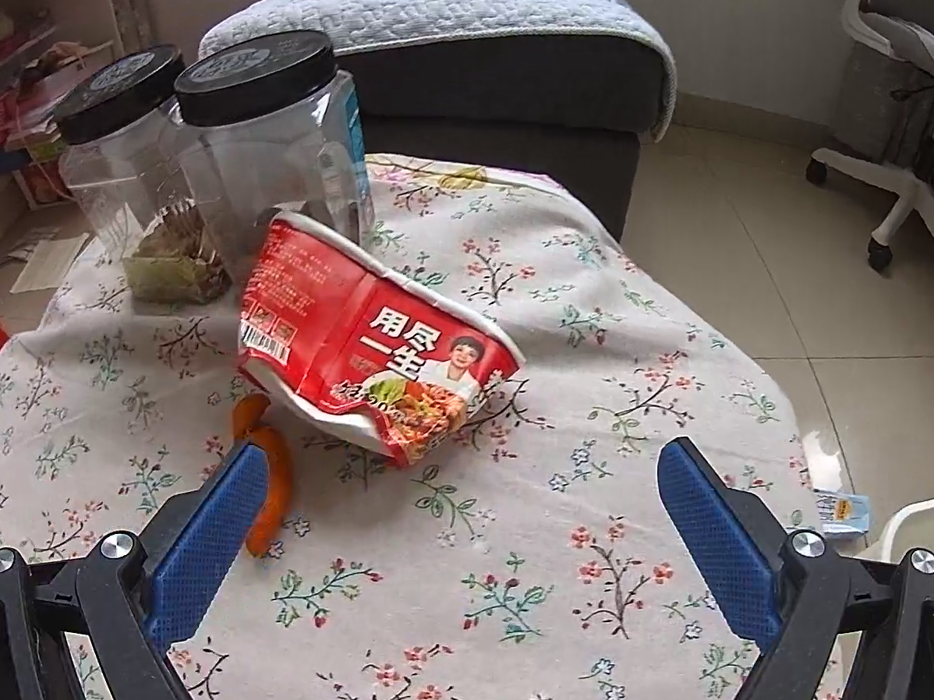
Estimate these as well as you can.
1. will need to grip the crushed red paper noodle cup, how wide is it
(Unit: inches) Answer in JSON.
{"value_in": 4.7}
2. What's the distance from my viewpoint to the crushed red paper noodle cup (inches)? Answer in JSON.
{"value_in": 8.9}
